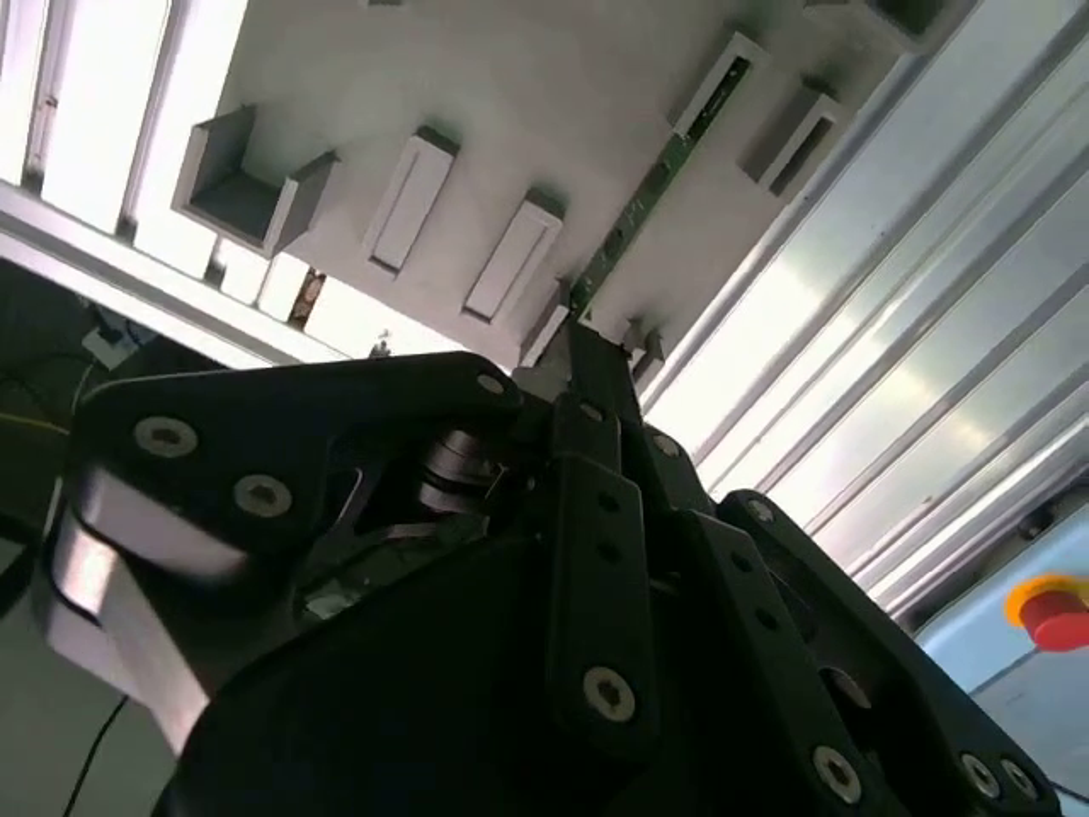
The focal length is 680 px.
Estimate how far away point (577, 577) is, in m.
0.078
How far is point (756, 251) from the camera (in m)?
0.281
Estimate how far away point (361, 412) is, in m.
0.094
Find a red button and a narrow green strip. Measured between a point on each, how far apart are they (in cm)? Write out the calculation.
Red button: pixel (1054, 611), depth ≈ 31.3 cm
Narrow green strip: pixel (655, 179), depth ≈ 25.3 cm
Difference across the image ≈ 26.9 cm
Depth difference = 31.3 − 25.3 = 6.0 cm
Straight-line distance = √(difference across the image² + depth difference²) = √(26.9² + 6.0²) = 27.6 cm
